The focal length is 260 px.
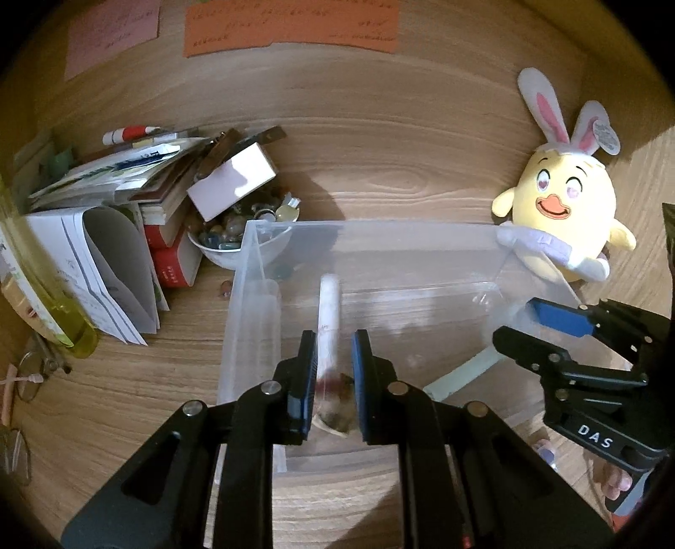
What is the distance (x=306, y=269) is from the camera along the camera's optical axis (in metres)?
0.212

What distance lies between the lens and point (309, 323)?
0.213 meters

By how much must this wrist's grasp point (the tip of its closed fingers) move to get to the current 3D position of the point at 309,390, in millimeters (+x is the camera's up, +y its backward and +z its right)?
(-4, 52, -9)

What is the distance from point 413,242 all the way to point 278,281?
0.118m

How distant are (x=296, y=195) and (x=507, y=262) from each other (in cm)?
25.1

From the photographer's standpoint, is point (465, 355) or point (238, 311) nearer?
point (238, 311)

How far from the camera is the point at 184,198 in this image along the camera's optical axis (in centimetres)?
19.6

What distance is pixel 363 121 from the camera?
0.786 feet

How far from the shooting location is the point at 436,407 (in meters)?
0.071

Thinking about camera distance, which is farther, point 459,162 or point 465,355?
point 459,162

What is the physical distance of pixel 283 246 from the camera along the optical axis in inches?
7.59

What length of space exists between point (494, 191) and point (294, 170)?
28.4 cm

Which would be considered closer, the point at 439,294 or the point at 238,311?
the point at 238,311

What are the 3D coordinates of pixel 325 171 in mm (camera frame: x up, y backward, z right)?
(113, -275, -13)

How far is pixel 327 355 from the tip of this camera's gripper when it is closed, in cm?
2.0

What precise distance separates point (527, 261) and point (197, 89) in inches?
14.75

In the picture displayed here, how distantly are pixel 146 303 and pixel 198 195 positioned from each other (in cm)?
10.2

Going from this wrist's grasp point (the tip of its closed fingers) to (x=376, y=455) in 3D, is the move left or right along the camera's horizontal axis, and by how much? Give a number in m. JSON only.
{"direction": "right", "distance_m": 0.026}

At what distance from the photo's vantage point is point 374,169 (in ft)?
0.923

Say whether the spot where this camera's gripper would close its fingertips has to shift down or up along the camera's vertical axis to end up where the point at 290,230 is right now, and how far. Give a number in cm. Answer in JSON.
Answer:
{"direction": "up", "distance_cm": 6.5}

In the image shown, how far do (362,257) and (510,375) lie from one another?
0.172 m

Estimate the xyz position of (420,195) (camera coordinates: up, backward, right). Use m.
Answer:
(0.099, -0.313, 0.107)

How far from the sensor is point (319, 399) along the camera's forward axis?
0.499 feet

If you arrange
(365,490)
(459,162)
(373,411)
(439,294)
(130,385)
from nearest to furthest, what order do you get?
(373,411) < (365,490) < (130,385) < (439,294) < (459,162)

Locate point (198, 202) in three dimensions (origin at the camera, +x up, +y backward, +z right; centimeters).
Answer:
(5.9, -19.0, -11.7)

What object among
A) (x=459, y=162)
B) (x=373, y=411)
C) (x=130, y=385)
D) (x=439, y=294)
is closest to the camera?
(x=373, y=411)

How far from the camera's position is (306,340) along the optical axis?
0.109 metres
